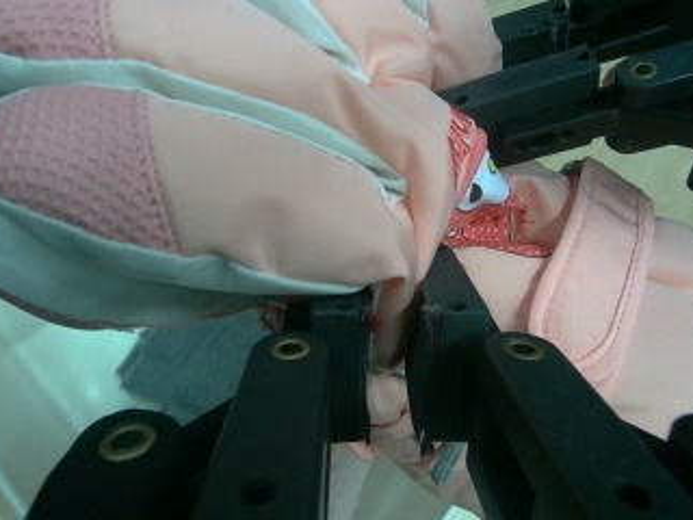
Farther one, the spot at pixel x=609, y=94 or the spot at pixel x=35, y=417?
The spot at pixel x=35, y=417.
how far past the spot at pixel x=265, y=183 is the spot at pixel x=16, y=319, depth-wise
Around 21.0 centimeters.
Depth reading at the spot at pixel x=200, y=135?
Around 7.2 centimeters.
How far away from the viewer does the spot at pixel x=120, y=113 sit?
Around 6.8 centimeters.
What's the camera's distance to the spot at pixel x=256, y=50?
Around 7.6 centimeters.
